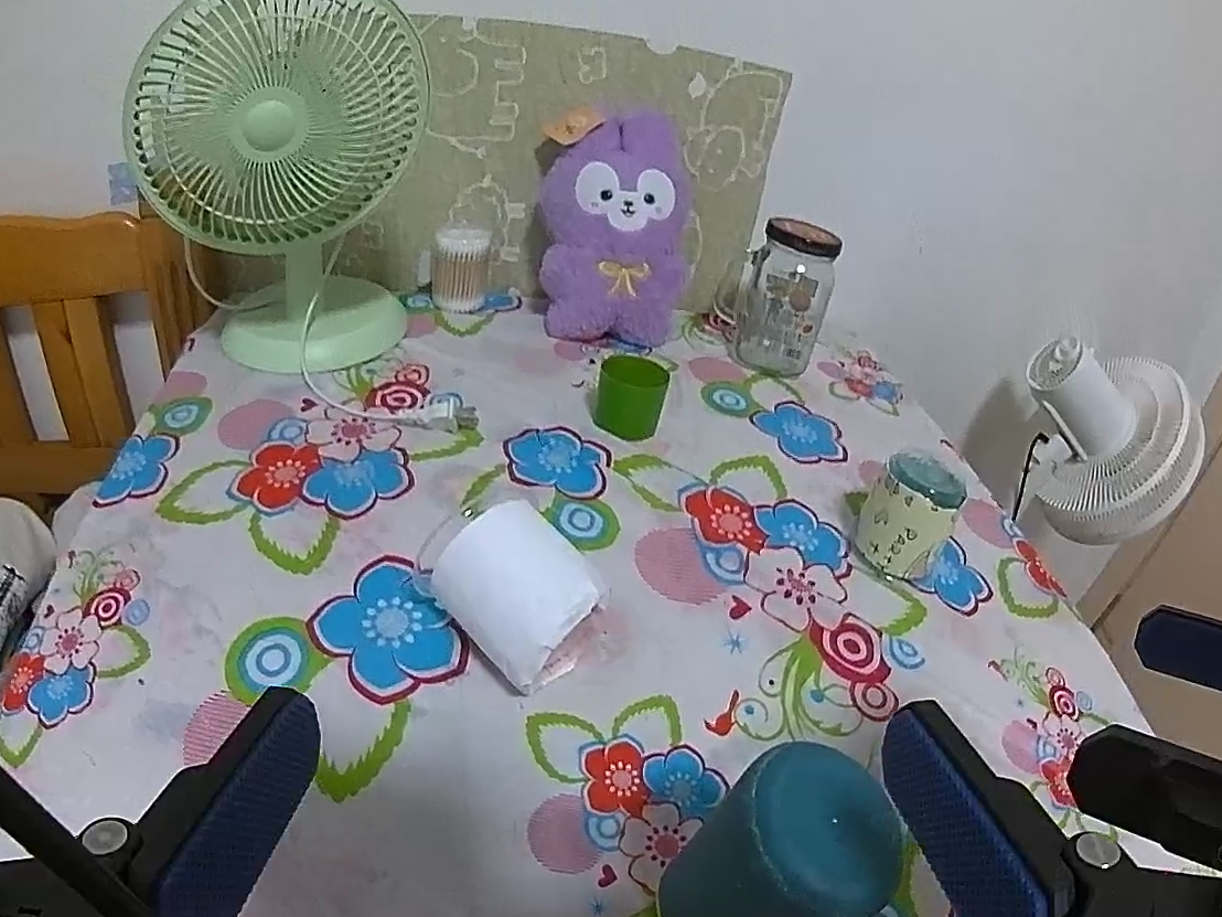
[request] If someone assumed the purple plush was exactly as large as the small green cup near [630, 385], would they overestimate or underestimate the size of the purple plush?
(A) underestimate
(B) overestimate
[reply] A
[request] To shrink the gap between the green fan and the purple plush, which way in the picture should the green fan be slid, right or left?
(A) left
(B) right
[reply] B
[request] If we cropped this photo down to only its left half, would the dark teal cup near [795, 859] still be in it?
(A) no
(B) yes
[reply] A
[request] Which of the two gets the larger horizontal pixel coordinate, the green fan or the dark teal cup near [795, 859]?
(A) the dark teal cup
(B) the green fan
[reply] A
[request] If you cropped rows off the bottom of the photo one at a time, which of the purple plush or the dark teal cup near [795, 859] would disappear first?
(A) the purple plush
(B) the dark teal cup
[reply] B
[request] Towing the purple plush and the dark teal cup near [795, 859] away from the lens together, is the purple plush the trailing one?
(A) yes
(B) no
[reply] B
